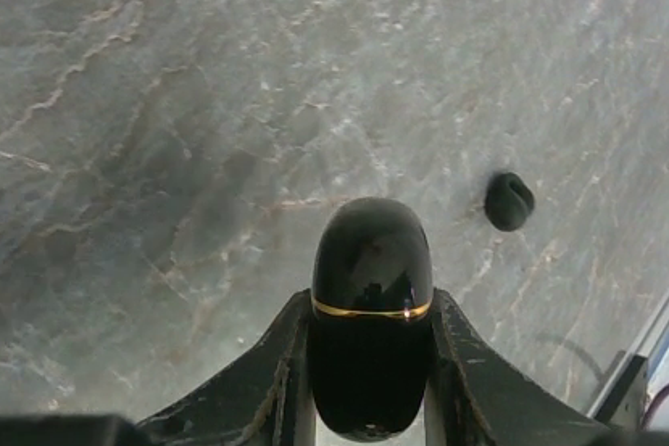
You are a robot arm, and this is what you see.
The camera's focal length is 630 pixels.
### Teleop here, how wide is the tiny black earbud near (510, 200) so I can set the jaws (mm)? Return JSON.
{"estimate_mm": 21}

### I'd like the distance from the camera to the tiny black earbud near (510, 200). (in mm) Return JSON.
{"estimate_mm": 254}

